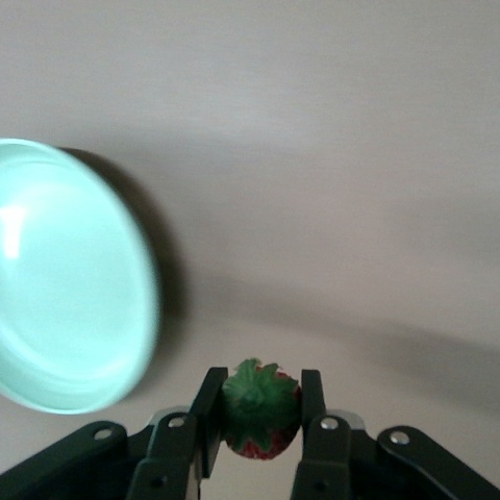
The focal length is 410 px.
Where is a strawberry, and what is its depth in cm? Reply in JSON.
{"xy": [260, 396], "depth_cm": 13.5}
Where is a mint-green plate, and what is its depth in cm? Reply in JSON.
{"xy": [54, 285], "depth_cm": 30.0}
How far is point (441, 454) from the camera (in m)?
0.103
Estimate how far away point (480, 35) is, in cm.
19.5
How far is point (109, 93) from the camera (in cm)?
25.8
